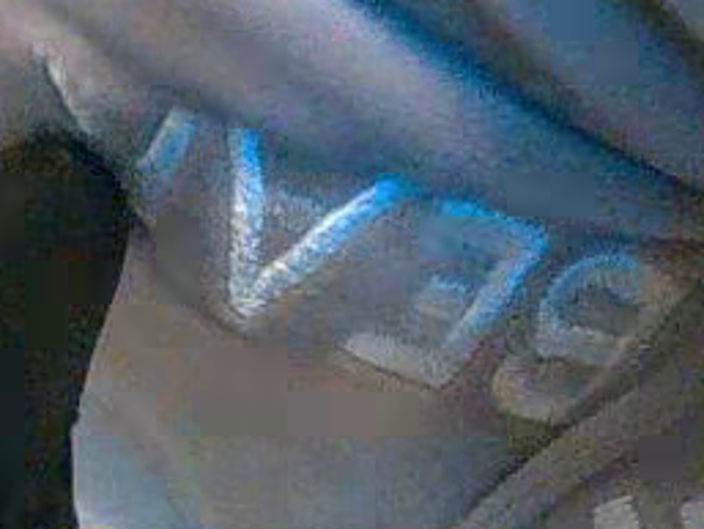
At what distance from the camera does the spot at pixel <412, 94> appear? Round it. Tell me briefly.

About 8 cm.

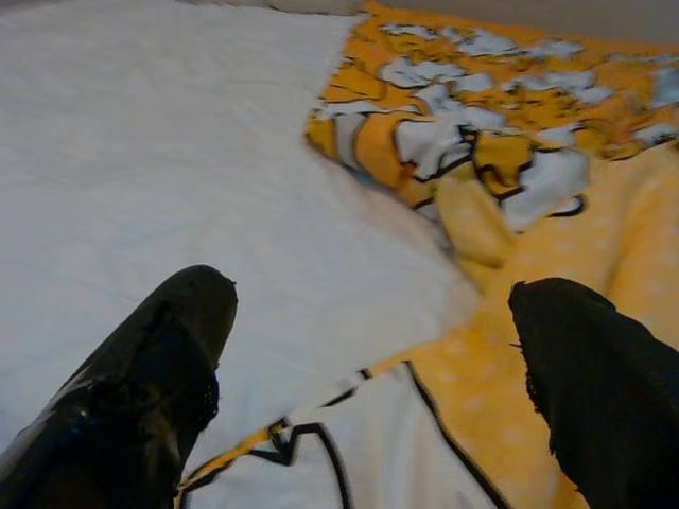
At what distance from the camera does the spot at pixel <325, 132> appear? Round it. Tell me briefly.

About 48 cm.

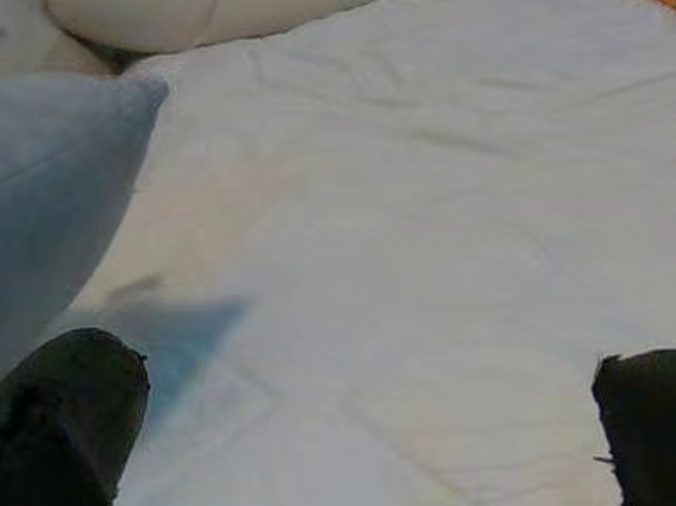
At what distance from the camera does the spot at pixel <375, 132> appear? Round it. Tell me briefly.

About 67 cm.

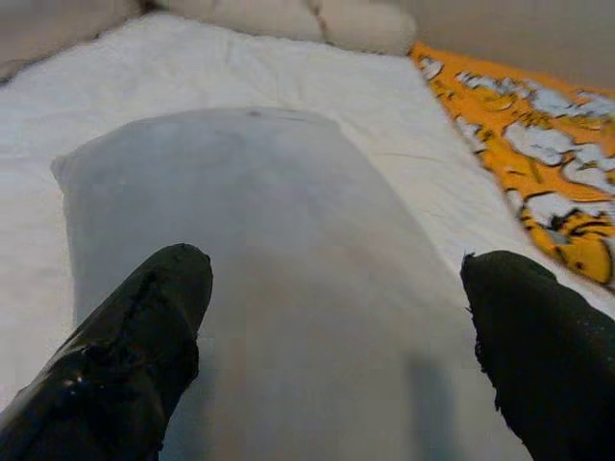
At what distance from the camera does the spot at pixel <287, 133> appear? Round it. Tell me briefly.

About 27 cm.

